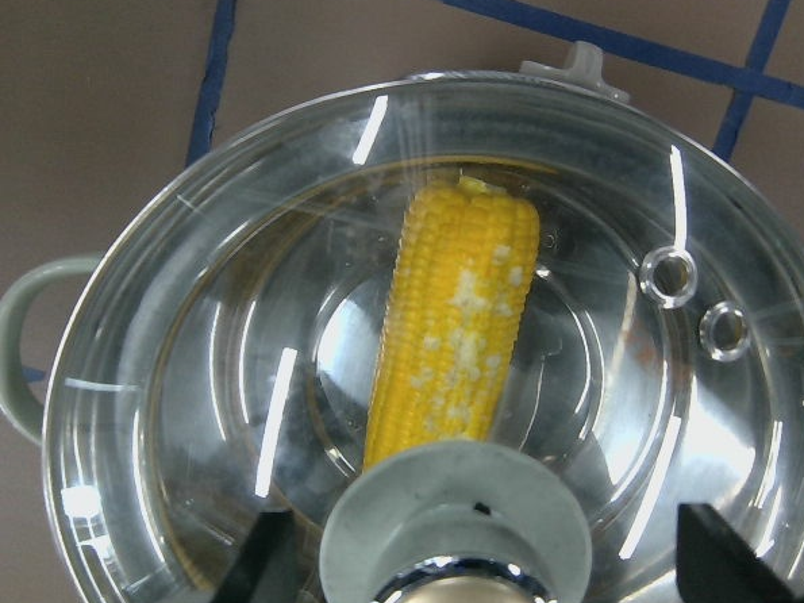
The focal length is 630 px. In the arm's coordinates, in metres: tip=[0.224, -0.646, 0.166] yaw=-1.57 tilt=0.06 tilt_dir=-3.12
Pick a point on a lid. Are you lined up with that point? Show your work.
Lid: pixel (680, 373)
Where the gripper would land: (481, 519)
Offset right in the image ≈ 0.086 m
Offset up in the image ≈ 0.008 m
Image right, in the arm's axes = (cos(yaw), sin(yaw)) = (cos(-1.57), sin(-1.57)) = (0.001, -1.000)
Image up, in the arm's axes = (-sin(yaw), cos(yaw)) = (1.000, 0.001)
Move = offset right * image right + offset up * image up = 0.086 * (0.001, -1.000) + 0.008 * (1.000, 0.001) = (0.008, -0.086) m
New position = tip + move = (0.224, -0.646) + (0.008, -0.086) = (0.232, -0.732) m
Distance to move = sqrt(0.008^2 + (-0.086)^2) = 0.086 m
Lined up (within 0.02 m)? 0.086 >= 0.02, so no
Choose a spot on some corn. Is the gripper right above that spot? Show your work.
Corn: pixel (466, 256)
Where the gripper would land: (481, 519)
Offset right in the image ≈ 0.000 m
Offset up in the image ≈ 0.060 m
Image right, in the arm's axes = (cos(yaw), sin(yaw)) = (cos(-1.57), sin(-1.57)) = (0.001, -1.000)
Image up, in the arm's axes = (-sin(yaw), cos(yaw)) = (1.000, 0.001)
Move = offset right * image right + offset up * image up = 0.000 * (0.001, -1.000) + 0.060 * (1.000, 0.001) = (0.060, 0.000) m
New position = tip + move = (0.224, -0.646) + (0.060, 0.000) = (0.284, -0.646) m
Distance to move = sqrt(0.060^2 + 0.000^2) = 0.060 m
Lined up (within 0.02 m)? 0.060 >= 0.02, so no
